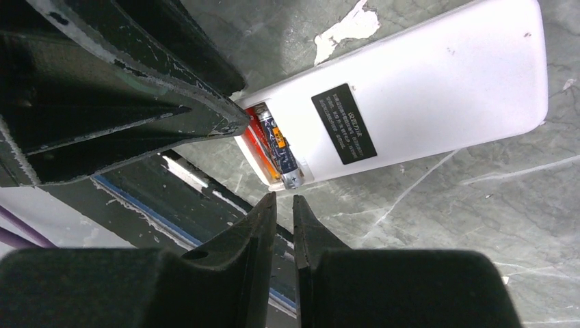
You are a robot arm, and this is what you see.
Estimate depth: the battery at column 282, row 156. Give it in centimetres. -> ~15.2cm
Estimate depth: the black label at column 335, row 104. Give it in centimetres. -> ~12.7cm
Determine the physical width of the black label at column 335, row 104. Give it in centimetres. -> ~1.6cm
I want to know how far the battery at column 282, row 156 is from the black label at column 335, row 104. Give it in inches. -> ~1.6in
